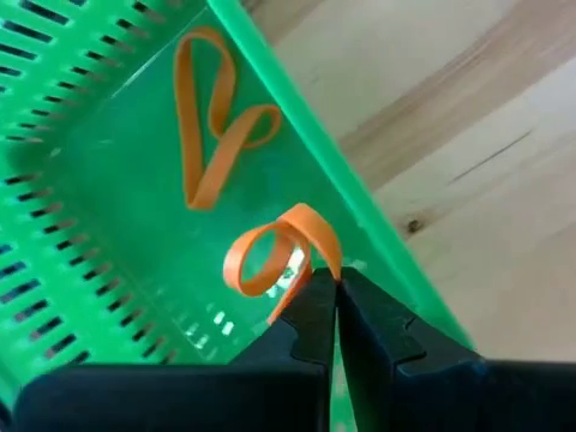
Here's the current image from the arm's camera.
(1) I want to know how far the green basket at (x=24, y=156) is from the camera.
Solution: 14.0 centimetres
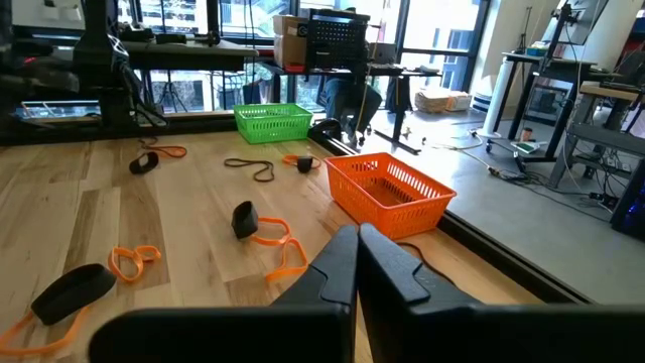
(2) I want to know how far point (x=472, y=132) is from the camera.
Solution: 398.5 centimetres
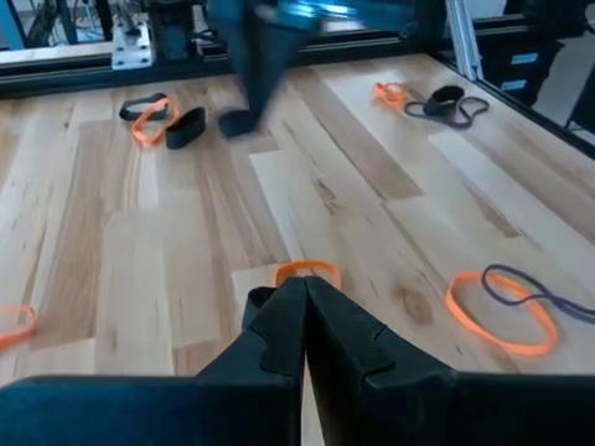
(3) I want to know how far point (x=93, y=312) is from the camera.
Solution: 24.4 centimetres
